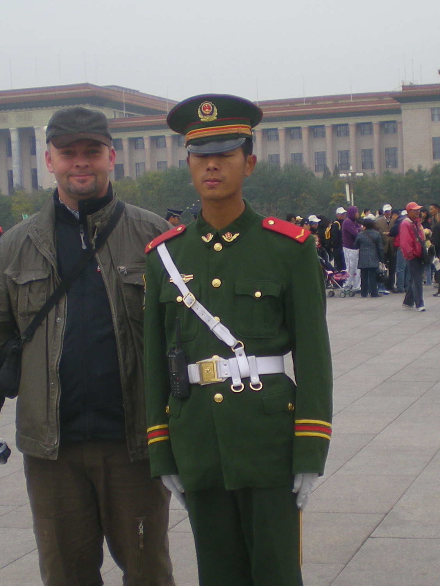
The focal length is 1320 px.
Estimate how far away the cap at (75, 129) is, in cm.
378.6
